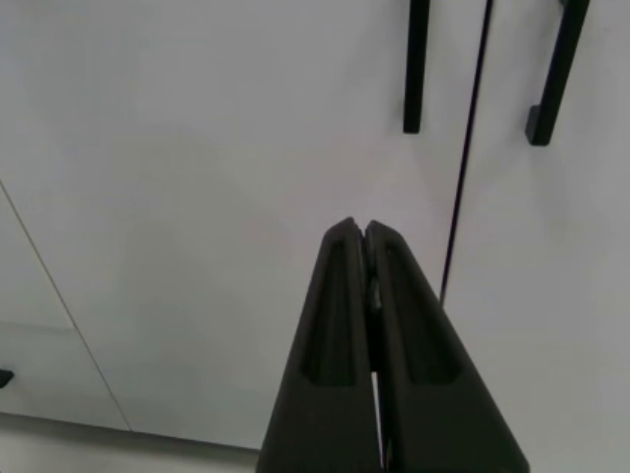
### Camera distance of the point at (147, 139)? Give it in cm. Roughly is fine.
37 cm.

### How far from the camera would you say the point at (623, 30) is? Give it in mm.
272 mm.

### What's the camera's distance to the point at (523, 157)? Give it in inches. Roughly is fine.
13 in.

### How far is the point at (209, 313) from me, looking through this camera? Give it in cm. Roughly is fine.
48 cm.

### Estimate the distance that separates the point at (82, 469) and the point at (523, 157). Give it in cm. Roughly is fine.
75 cm.

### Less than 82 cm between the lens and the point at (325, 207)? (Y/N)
Y.

